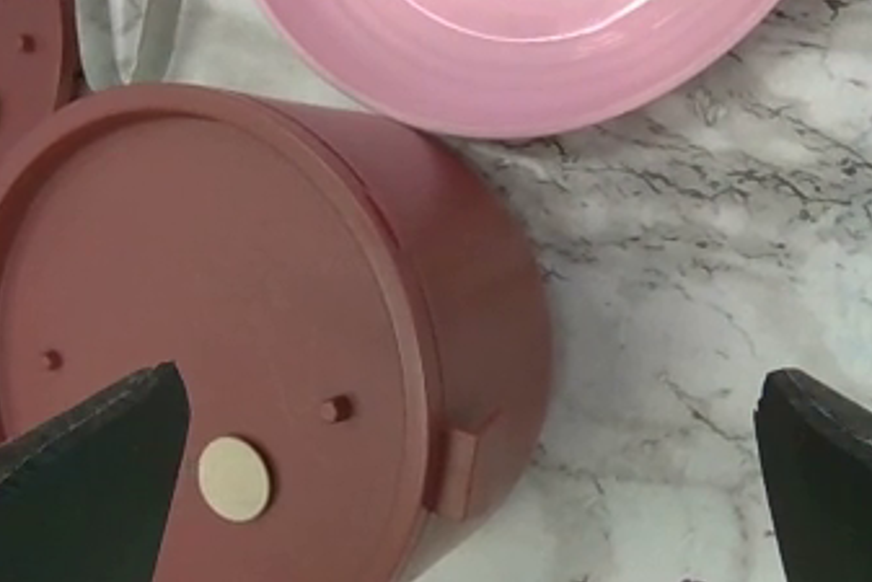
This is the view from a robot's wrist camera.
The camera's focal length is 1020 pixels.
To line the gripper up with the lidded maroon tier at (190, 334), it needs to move 72 mm to the left.
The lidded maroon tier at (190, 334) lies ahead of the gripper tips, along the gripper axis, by 66 mm.
